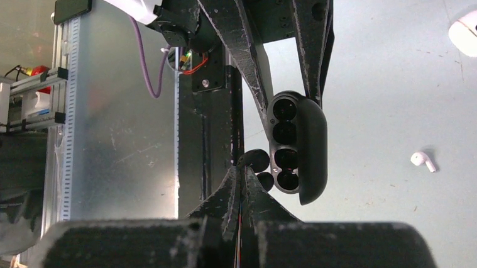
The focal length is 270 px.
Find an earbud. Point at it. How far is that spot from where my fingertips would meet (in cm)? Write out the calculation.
Where the fingertips would meet: at (241, 171), depth ≈ 14.9 cm
Earbud: at (419, 158), depth ≈ 34.1 cm
Ahead = object depth − fingertip depth = 34.1 − 14.9 = 19.2 cm
Right of the fingertips ≈ 22.5 cm
Down from the fingertips ≈ 0.6 cm
Total distance = √(ahead² + right² + down²) = √(19.2² + 22.5² + 0.6²) = 29.6 cm
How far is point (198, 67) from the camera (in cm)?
51.2
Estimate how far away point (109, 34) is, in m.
0.664
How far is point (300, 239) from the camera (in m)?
0.033
